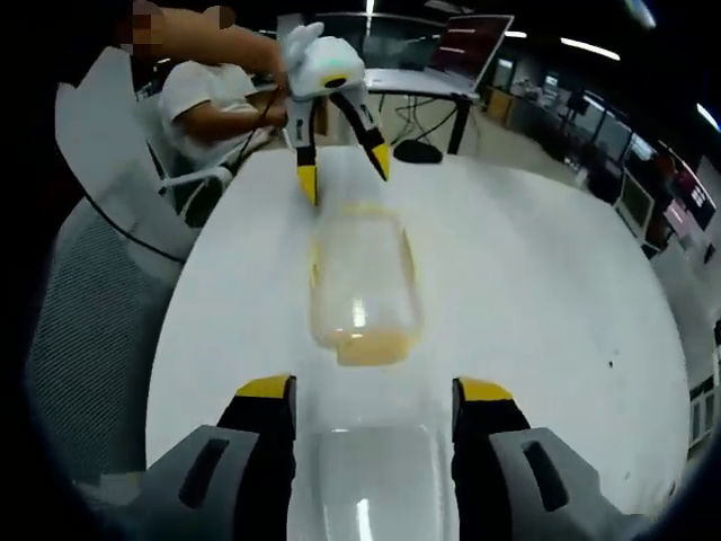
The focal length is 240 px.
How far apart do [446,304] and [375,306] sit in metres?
0.074

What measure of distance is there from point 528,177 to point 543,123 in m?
4.555

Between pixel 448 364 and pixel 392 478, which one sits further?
pixel 448 364

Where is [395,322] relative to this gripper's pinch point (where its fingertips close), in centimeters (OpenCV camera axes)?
(1.3, -0.9, 9.4)

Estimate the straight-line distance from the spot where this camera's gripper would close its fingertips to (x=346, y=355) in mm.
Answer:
77

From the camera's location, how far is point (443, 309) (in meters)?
0.235

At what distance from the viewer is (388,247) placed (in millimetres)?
279

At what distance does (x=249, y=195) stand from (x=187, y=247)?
13.2 cm

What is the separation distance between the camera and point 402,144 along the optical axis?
0.420 m

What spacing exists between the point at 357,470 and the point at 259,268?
0.227 meters

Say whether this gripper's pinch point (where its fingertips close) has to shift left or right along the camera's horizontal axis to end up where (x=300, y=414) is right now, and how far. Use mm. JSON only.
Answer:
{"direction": "left", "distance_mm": 69}

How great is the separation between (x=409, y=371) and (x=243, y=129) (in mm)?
803

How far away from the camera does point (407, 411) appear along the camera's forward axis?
0.567ft

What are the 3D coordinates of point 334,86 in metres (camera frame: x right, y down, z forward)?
(-0.035, -0.180, 0.175)

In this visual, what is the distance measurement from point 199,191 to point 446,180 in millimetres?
874

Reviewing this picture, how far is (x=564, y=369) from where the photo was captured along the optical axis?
0.192 metres

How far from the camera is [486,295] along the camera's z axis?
24.8 cm

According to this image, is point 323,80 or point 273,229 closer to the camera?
point 323,80

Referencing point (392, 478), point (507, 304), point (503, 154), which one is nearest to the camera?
point (392, 478)

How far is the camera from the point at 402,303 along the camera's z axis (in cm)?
23.5

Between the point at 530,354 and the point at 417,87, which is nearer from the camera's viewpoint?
the point at 530,354

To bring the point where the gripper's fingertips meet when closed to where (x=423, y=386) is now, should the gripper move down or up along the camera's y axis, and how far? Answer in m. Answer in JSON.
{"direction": "down", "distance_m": 0.042}

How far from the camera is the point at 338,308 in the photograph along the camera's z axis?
22.8cm

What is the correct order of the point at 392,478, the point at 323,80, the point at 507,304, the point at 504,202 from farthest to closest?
the point at 504,202 > the point at 507,304 > the point at 323,80 > the point at 392,478

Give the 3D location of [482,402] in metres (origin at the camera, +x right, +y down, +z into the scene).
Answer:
(0.041, 0.047, 0.071)

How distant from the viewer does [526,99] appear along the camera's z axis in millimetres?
2856

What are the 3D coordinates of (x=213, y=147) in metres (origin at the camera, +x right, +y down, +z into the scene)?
(-0.511, -0.412, 0.570)
